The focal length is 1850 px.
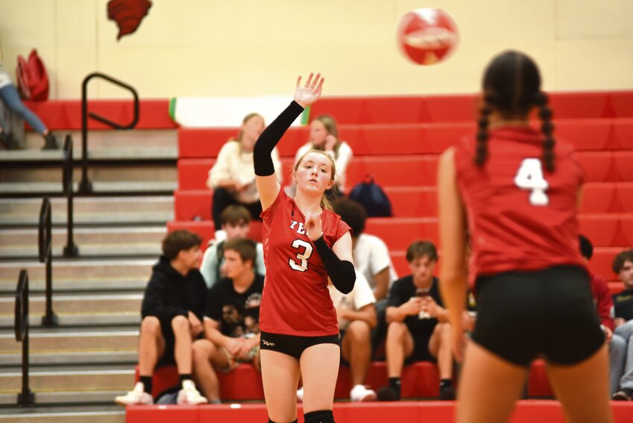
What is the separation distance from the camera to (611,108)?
59.5 feet

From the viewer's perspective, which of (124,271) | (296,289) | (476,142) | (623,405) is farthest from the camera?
(124,271)

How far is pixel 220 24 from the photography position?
65.0 feet

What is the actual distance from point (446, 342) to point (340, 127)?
5710 mm

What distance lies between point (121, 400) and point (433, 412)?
1.98 m

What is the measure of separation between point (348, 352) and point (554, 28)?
861cm

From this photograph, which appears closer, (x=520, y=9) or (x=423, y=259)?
(x=423, y=259)

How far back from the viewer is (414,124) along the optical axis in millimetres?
17687

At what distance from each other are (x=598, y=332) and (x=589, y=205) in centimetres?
1098

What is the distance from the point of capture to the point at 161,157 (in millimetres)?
17516

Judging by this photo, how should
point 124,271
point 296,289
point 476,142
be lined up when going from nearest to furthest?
1. point 476,142
2. point 296,289
3. point 124,271

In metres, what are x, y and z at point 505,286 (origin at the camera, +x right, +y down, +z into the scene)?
(0.52, 0.20, 5.04)

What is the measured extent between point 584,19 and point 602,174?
11.8 ft

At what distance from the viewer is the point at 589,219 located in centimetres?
1513

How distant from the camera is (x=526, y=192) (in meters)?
5.17

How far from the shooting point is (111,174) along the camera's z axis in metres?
17.6

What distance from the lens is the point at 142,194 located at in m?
17.0

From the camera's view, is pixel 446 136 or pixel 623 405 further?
pixel 446 136

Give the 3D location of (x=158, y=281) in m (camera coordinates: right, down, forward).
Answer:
(-1.06, 0.47, 12.43)

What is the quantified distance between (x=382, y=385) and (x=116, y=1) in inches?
325

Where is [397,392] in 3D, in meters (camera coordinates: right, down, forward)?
(0.51, 1.15, 11.79)

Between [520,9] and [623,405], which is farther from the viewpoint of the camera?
[520,9]

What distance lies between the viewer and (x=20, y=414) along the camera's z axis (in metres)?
12.3
